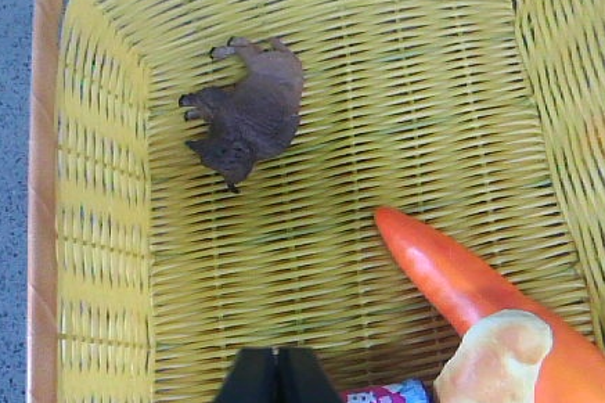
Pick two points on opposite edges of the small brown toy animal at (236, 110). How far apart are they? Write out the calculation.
Actual size ≈ 7.7 cm
Edges: (194, 151), (295, 55)
Apparent size = √((295 - 194)² + (151 - 55)²) = 139 px
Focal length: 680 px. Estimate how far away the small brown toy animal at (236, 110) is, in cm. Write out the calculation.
Depth = focal length × actual size / apparent size = 680 × 7.7 / 139 = 37.7 cm
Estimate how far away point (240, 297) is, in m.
0.350
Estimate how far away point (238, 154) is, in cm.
34.7
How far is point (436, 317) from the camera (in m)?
0.329
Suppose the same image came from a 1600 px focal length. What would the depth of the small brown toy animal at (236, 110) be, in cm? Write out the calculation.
Depth = focal length × actual size / apparent size = 1600 × 7.7 / 139 = 88.6 cm
